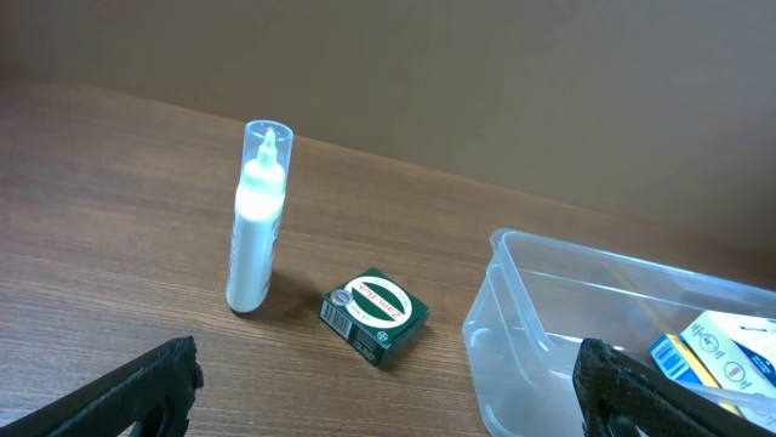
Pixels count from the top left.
The small green box has a width of 6.8 cm.
